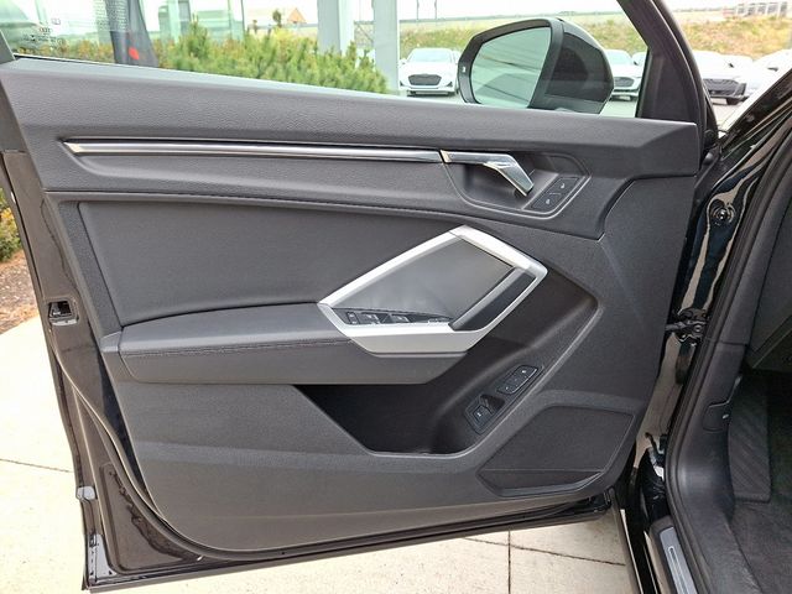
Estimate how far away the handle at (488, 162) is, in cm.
82.5
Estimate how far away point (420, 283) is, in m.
0.815
